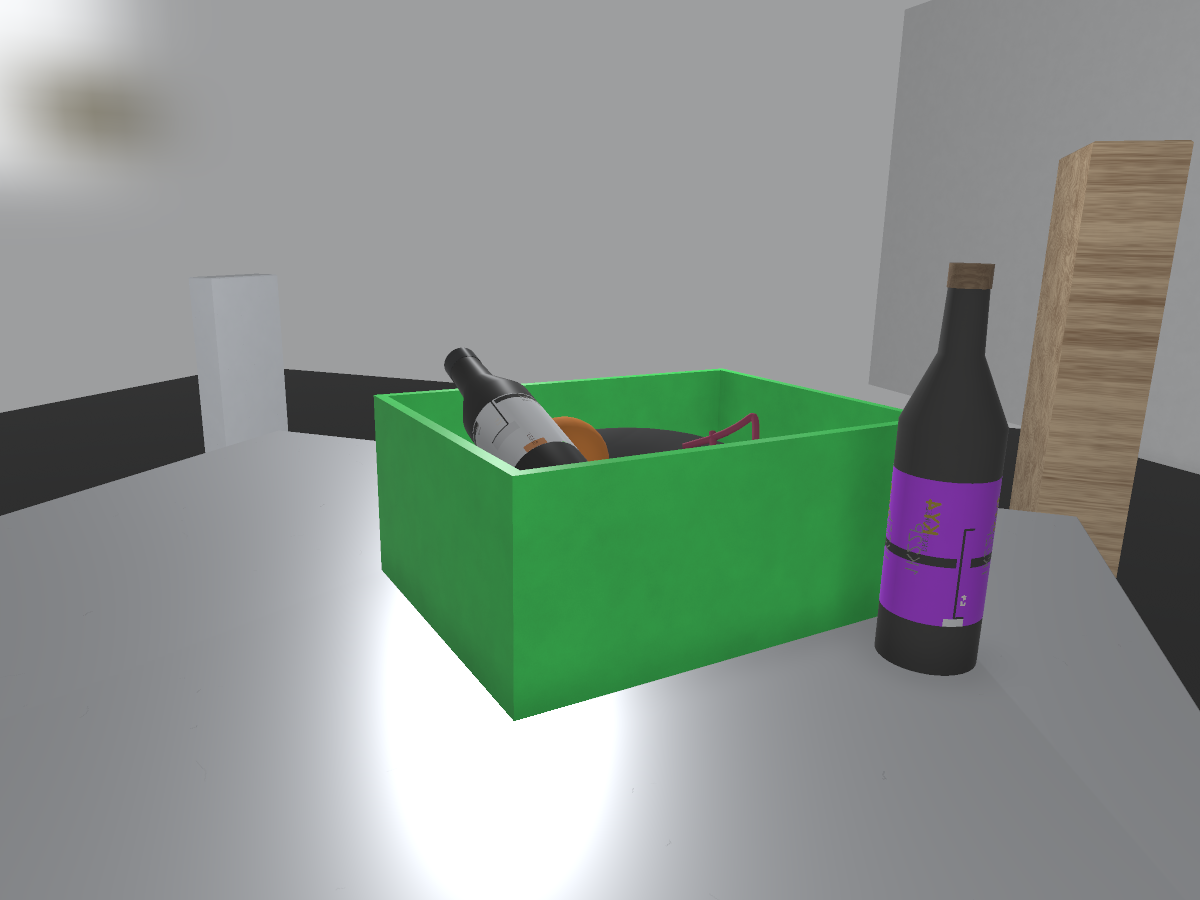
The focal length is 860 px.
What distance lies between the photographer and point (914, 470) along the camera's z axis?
2.045 ft

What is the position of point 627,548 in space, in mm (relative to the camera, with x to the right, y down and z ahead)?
(19, 68, 589)

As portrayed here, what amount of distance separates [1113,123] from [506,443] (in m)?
4.802

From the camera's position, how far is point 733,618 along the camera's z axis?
65.5cm

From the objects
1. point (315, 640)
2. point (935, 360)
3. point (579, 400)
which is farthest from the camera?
point (579, 400)

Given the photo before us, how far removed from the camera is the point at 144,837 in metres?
0.458

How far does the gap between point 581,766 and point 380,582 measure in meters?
0.337

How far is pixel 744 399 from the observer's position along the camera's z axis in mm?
936

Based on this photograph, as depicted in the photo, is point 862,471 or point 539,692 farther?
point 862,471

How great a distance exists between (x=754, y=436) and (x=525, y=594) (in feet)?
1.066

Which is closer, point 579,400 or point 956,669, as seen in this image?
point 956,669

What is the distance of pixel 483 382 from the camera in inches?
26.96

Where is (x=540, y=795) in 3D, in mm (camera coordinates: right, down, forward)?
(-34, 200, 498)

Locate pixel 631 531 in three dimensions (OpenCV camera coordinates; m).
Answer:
(0.022, 0.056, 0.588)

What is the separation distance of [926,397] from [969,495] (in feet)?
0.248

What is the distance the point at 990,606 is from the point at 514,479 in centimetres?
48.2

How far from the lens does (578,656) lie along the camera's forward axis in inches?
23.16

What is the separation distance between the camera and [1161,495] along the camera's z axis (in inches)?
143.43

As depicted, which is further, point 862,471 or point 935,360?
point 862,471

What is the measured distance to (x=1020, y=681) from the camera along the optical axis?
2.094 ft

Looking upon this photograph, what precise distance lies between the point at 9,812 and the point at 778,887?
1.373ft

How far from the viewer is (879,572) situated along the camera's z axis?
2.400 feet

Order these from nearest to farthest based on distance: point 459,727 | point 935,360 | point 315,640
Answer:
point 459,727 < point 935,360 < point 315,640
